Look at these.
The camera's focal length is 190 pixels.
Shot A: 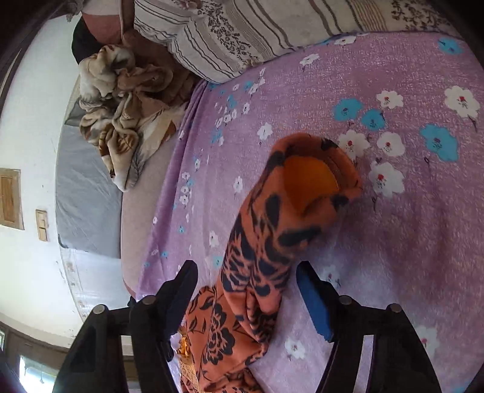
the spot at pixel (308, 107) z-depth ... 6 in.
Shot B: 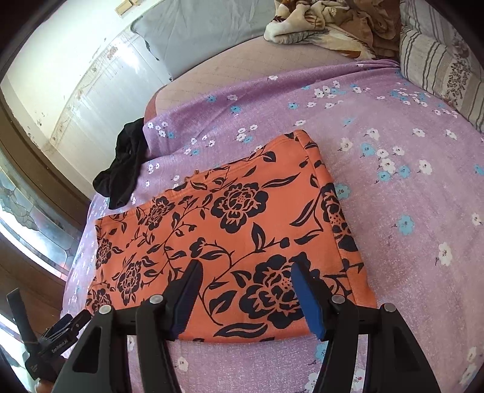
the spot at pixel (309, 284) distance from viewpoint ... 3 in.
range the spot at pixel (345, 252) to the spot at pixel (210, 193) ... 8 in.
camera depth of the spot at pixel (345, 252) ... 5 in.
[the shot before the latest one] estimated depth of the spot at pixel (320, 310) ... 3 in.
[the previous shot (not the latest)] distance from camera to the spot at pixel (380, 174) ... 4 in.
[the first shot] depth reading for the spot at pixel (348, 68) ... 5 in.
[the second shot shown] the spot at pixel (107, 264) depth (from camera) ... 11 in.
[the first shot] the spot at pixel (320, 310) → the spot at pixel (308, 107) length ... 7 in.
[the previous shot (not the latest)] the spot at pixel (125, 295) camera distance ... 56 in.
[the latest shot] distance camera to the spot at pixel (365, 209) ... 7 in.
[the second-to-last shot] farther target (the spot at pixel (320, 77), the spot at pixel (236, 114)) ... The spot at pixel (236, 114).
